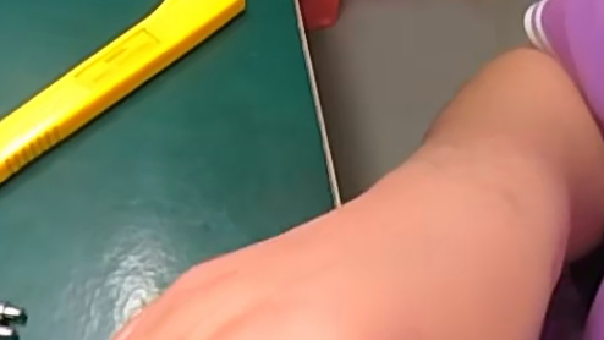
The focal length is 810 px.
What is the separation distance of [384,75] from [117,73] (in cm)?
123.9

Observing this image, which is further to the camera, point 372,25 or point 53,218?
point 372,25

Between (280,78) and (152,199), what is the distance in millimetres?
65

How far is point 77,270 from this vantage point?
0.240 meters

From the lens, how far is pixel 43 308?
0.235 m

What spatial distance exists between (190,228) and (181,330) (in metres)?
0.073

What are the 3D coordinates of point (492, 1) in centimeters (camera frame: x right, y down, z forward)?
(33.3, -29.7, 142.7)

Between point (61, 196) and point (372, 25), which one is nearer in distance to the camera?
point (61, 196)

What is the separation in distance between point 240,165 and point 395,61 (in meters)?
1.230

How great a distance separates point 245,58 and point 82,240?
89 millimetres

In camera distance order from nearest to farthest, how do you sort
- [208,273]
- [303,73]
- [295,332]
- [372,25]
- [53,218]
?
[295,332]
[208,273]
[53,218]
[303,73]
[372,25]

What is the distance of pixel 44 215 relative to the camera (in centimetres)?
25.0

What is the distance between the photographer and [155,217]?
0.249m

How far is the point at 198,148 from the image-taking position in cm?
26.4

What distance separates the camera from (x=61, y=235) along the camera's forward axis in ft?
0.804

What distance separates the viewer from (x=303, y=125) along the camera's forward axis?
27.1 cm

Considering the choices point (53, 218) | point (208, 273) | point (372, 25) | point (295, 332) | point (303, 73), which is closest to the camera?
point (295, 332)

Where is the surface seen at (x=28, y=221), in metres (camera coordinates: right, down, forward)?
(-0.086, 0.016, 0.249)

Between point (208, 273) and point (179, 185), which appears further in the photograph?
point (179, 185)

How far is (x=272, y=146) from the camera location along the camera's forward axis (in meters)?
0.267

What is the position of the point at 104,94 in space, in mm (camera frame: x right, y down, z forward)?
(-66, -25, 265)

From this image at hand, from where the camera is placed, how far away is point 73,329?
9.16 inches

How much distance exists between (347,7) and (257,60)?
41.55 inches
